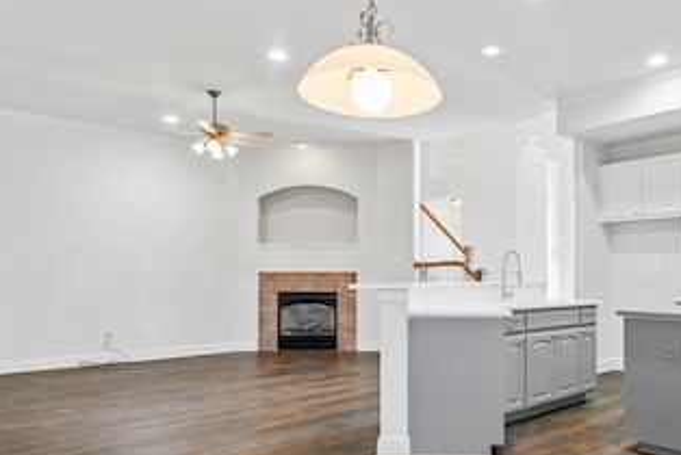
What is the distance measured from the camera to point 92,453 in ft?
12.7

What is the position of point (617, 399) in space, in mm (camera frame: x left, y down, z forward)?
(-2480, 1545, 4591)

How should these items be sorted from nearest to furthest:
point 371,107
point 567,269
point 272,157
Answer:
1. point 371,107
2. point 567,269
3. point 272,157

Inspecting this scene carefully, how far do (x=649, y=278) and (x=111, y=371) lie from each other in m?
6.48

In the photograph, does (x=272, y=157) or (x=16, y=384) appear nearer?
(x=16, y=384)

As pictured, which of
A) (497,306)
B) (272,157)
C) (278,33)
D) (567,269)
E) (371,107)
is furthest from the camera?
(272,157)

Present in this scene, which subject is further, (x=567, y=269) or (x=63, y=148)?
(x=63, y=148)

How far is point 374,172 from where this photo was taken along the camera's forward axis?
357 inches

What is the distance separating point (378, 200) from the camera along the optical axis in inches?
351

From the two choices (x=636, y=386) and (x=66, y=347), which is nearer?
(x=636, y=386)

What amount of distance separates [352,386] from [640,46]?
4.21m

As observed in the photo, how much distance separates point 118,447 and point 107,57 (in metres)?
3.51

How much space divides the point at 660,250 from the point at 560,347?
249cm

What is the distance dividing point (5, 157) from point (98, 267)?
5.27 feet

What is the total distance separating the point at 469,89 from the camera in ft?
20.2

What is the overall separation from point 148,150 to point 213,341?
285 cm

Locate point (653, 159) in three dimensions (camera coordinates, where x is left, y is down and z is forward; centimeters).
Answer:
(-343, -75, 575)

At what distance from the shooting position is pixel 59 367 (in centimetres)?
765

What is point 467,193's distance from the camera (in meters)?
9.43

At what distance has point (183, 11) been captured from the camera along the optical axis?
185 inches

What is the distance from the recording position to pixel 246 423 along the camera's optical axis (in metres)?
4.46

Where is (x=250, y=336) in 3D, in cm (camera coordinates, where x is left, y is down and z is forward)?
(130, 173, 905)

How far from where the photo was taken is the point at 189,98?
692 cm
